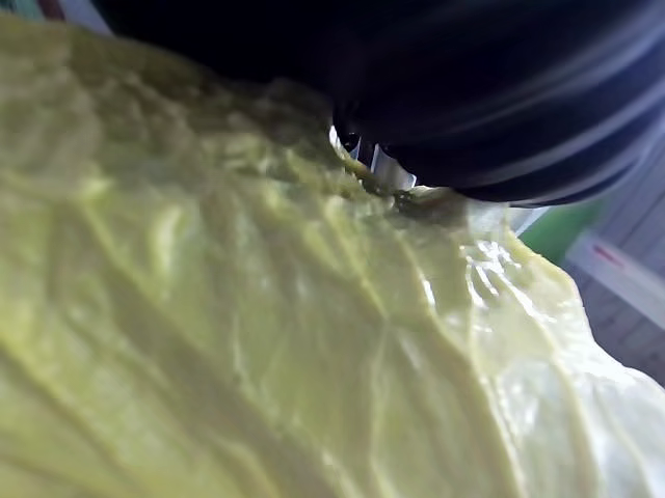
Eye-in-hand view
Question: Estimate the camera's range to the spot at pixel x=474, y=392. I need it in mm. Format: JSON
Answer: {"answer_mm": 63}

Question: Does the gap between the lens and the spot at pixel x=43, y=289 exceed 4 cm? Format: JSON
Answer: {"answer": true}

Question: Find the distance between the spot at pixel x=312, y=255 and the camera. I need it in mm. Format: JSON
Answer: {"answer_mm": 69}

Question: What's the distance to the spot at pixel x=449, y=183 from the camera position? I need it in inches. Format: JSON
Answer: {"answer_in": 3.1}

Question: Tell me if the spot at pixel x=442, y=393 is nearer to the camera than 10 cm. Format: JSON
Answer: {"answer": true}

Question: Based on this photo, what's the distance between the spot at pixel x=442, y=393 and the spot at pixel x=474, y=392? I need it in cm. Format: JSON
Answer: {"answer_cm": 0.6}

